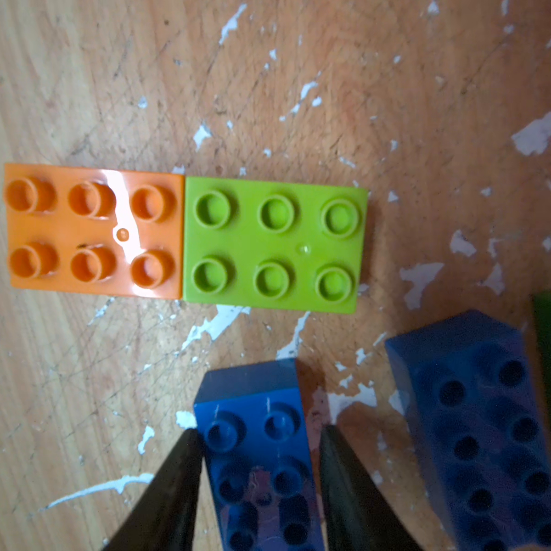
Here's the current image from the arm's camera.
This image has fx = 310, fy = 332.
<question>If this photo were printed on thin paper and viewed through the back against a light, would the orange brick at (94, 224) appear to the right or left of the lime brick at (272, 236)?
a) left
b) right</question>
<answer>b)</answer>
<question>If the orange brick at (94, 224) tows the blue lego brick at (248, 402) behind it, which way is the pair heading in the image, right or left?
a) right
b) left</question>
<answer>b)</answer>
